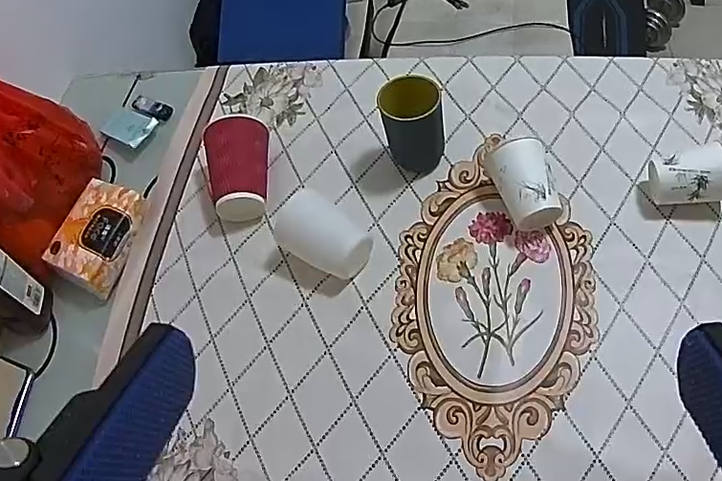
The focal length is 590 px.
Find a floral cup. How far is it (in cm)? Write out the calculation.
Pixel: (525, 182)
Endpoints: (507, 140), (538, 230)
Apparent span = sqrt((538 - 507)**2 + (230 - 140)**2) = 95 px
Physical span ~ 10.9 cm
Distance = focal length * physical span / apparent span = 590 * 10.9 / 95 = 67.7 cm
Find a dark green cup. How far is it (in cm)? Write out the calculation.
Pixel: (409, 124)
Endpoints: (407, 75), (415, 175)
Apparent span = sqrt((415 - 407)**2 + (175 - 75)**2) = 100 px
Physical span ~ 12.5 cm
Distance = focal length * physical span / apparent span = 590 * 12.5 / 100 = 73.8 cm
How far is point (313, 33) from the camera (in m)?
1.295
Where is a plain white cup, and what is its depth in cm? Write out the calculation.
Pixel: (323, 234)
Endpoints: (280, 205), (361, 271)
Apparent span = sqrt((361 - 280)**2 + (271 - 205)**2) = 104 px
Physical span ~ 11.6 cm
Distance = focal length * physical span / apparent span = 590 * 11.6 / 104 = 65.8 cm
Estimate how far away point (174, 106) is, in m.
0.870
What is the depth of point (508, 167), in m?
0.663
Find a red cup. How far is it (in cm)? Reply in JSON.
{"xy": [237, 165], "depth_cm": 69.5}
